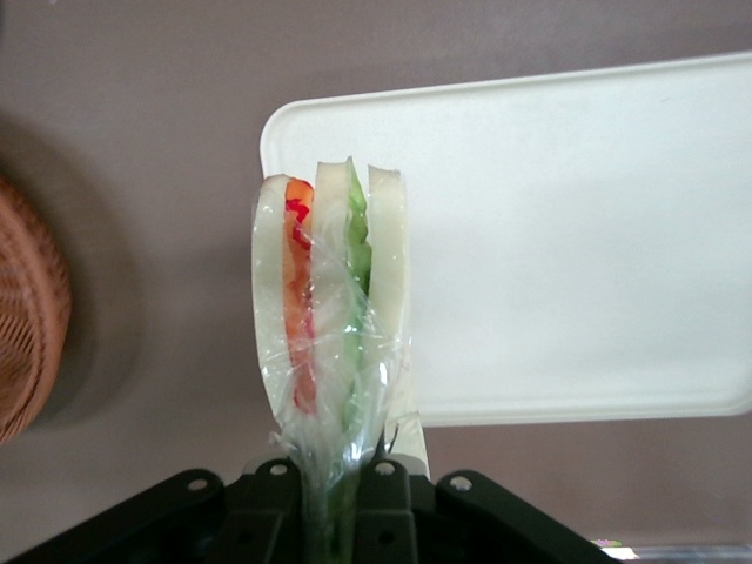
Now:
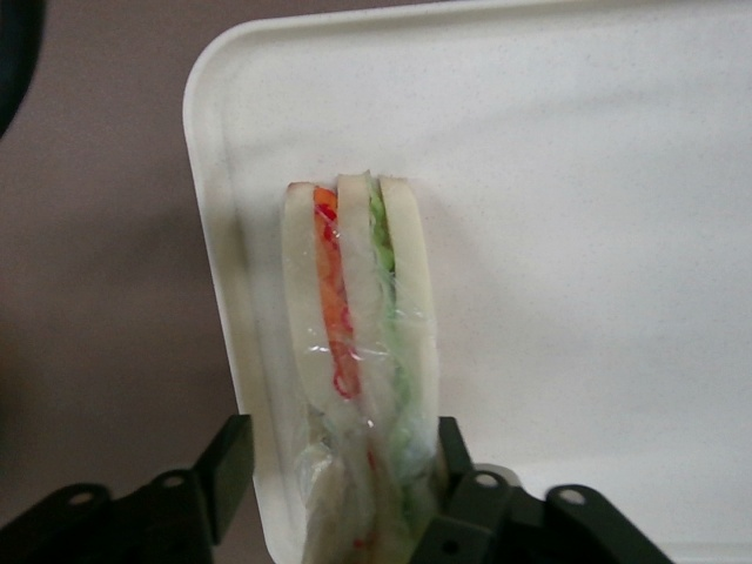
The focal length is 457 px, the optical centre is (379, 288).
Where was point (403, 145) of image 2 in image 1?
[374, 160]
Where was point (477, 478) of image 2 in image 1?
on the gripper
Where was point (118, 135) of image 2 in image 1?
[221, 158]
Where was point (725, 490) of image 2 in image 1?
[573, 360]
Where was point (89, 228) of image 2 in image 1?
[203, 209]
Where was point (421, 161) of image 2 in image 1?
[383, 168]
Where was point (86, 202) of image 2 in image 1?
[202, 195]
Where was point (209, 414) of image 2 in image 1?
hidden
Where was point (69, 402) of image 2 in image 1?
[184, 314]
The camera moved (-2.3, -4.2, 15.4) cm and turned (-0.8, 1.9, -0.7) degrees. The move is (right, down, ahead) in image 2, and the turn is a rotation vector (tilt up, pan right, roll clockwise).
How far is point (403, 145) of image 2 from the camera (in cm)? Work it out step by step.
In image 1: (374, 160)
Lens distortion: small
Without the rotation = (374, 160) rotated by (0.8, -1.9, 0.7) degrees = (360, 153)
Shift in x = 360 - 403 = -43 px
Pixels from centre = 360 - 379 = -19 px
Depth = (focal length · move right - pixels from centre · move ahead) / shift = (457 · (-2.3) - (-19) · 15.4) / (-43) = (-1051.1 - (-292.6)) / (-43) = -758.5 / (-43) = 17.6 cm
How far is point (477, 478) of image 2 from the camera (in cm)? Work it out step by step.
In image 1: it moves with the camera, so can't triangulate
Depth by eye ≈ 11.2 cm
